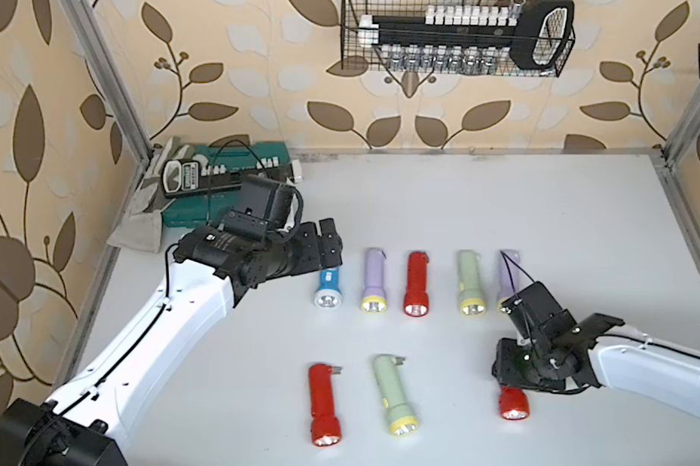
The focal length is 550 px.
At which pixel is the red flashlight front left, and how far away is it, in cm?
(326, 428), 83.4 cm
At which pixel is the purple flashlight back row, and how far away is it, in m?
(373, 301), 0.964 m
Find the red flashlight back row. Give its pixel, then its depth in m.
(416, 303), 0.964 m
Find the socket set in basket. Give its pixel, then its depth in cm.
(536, 32), 84.8 cm
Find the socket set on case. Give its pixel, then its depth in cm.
(176, 178), 109.9 cm
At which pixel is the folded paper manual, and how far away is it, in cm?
(142, 230), 109.3 cm
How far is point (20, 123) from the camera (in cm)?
84.9
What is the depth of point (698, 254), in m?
1.078
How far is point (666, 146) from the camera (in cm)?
125.0
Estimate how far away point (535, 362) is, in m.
0.753
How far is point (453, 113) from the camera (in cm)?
118.0
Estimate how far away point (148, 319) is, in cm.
49.7
